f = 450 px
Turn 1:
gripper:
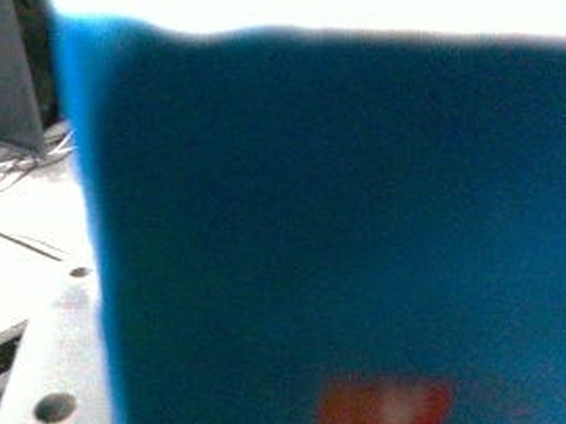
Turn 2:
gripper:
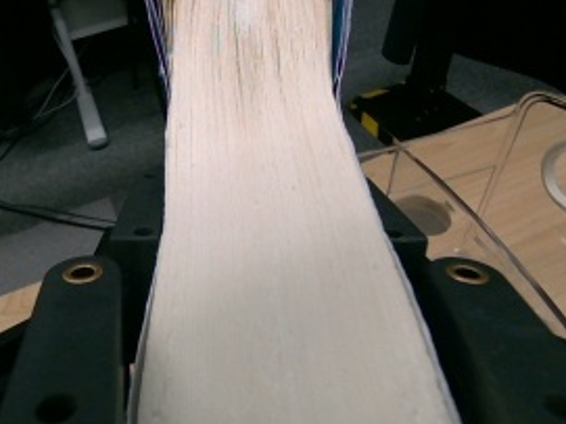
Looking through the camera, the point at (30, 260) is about four feet away.
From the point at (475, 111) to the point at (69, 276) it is five feet.
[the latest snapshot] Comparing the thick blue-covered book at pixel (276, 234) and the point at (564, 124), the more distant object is the point at (564, 124).
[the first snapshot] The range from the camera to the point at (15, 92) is four feet.
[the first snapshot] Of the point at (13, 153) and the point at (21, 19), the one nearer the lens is the point at (21, 19).
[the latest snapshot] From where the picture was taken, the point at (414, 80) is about five feet away.
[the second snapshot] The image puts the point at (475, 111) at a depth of five feet.
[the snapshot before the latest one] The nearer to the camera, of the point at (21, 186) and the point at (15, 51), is the point at (15, 51).
